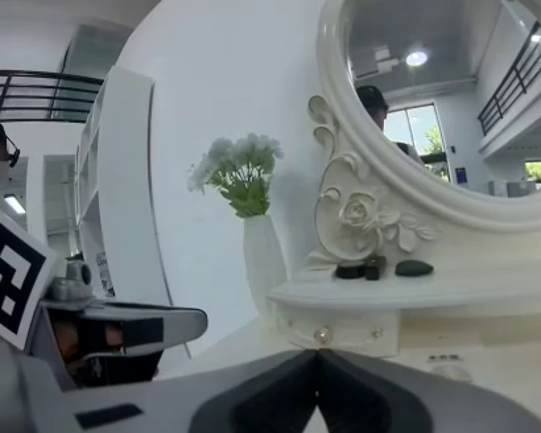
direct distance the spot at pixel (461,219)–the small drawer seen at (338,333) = 23.5 cm
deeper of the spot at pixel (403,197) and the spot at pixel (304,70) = the spot at pixel (304,70)
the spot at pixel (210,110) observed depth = 62.8 cm
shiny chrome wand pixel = not found
